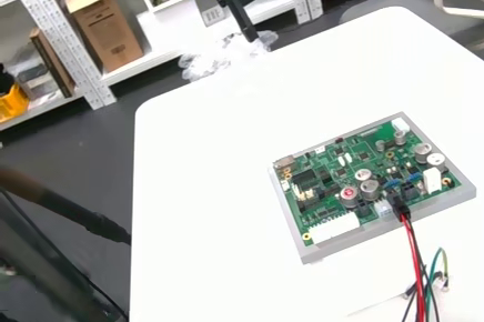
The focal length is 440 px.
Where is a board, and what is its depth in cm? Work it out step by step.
Location: (355, 184)
Opposite edges: (285, 213), (441, 153)
Size in pixels = √((441 − 285)² + (213 − 153)²) = 167 px
True size ≈ 19.2 cm
Distance from the camera = focal length × true size ÷ size in pixels = 440 × 19.2 ÷ 167 = 50.6 cm
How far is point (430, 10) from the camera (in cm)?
149.1
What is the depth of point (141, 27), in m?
2.586
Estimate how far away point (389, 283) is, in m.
0.567
